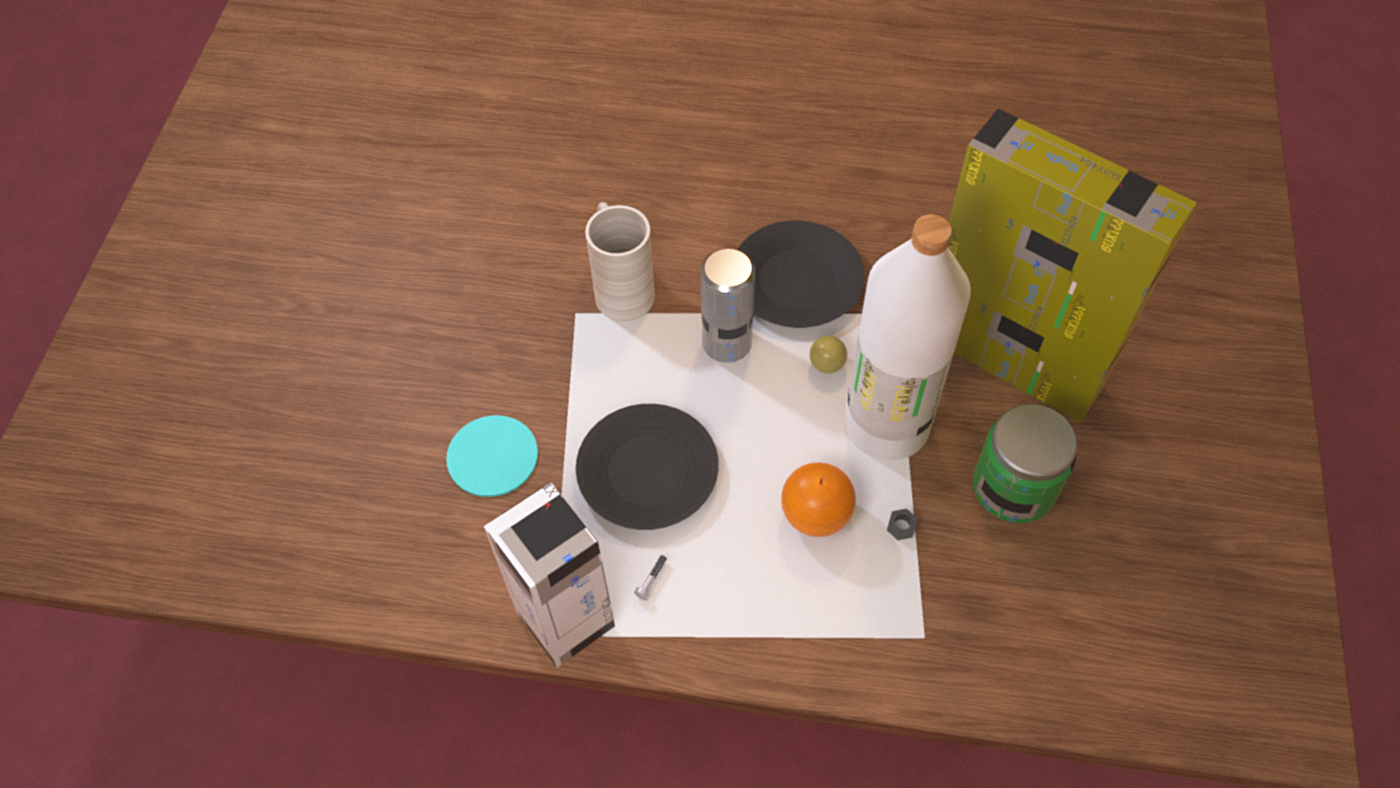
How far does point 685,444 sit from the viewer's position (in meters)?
1.23

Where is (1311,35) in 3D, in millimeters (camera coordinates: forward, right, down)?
(2435, 1219, -715)

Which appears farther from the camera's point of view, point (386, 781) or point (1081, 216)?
point (386, 781)

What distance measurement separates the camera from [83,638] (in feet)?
5.94

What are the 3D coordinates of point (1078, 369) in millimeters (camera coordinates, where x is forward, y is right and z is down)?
(1187, 368, -24)

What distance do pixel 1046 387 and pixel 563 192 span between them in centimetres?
58.6

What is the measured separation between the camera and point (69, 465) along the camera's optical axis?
1.24m

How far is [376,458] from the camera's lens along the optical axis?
123.8 centimetres

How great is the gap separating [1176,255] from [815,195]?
407 mm

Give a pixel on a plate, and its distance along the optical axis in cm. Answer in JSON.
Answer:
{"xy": [647, 466], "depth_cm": 122.3}

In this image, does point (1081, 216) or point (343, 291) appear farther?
point (343, 291)

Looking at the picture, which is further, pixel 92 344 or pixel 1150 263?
pixel 92 344

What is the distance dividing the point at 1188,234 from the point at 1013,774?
78.2cm

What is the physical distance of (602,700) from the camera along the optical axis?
5.749 feet

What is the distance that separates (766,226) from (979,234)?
11.82 inches

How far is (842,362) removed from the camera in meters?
1.26

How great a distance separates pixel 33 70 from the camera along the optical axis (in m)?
2.43

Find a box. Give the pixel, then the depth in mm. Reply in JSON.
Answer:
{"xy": [553, 573], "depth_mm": 966}

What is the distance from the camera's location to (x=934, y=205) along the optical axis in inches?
55.11
